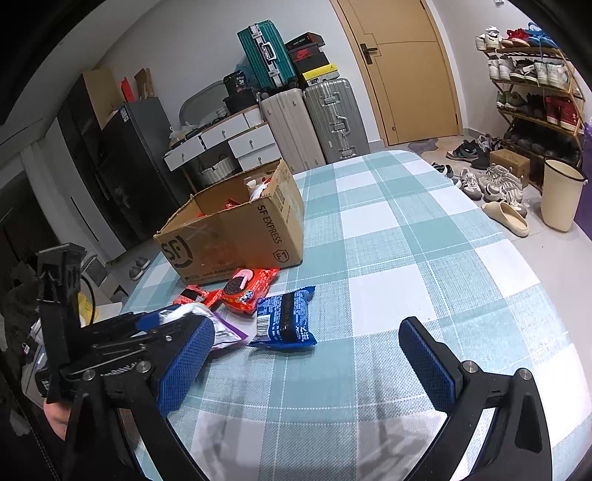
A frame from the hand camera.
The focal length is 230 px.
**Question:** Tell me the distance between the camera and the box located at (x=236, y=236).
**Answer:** 0.28 m.

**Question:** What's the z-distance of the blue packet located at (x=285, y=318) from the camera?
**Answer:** 0.21 m.

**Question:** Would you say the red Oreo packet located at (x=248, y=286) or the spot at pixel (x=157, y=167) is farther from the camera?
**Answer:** The spot at pixel (x=157, y=167).

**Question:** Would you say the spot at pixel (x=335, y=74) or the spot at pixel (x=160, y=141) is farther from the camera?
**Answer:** The spot at pixel (x=160, y=141).

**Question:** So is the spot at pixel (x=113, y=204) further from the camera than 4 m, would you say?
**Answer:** Nope.

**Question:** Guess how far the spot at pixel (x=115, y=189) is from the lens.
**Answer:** 1.98 m.

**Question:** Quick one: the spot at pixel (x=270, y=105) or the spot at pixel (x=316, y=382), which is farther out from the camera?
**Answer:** The spot at pixel (x=270, y=105).

